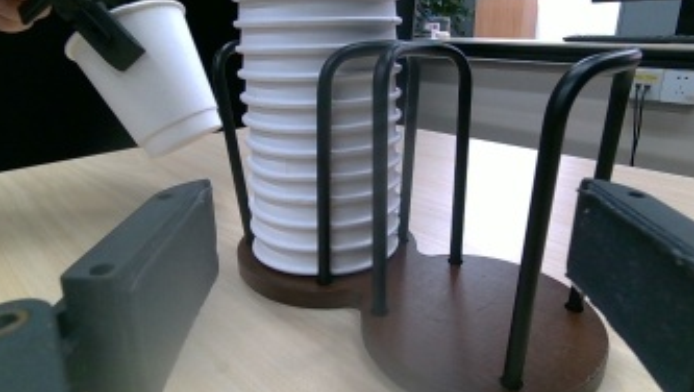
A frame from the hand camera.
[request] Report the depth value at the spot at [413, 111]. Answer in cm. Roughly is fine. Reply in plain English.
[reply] The spot at [413, 111] is at a depth of 24 cm.
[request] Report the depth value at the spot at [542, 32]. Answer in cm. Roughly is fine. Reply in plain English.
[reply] The spot at [542, 32] is at a depth of 405 cm.
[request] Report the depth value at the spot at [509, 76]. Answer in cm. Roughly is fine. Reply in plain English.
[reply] The spot at [509, 76] is at a depth of 152 cm.
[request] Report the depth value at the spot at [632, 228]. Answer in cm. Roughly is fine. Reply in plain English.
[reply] The spot at [632, 228] is at a depth of 7 cm.
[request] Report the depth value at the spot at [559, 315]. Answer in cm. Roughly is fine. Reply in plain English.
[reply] The spot at [559, 315] is at a depth of 20 cm.
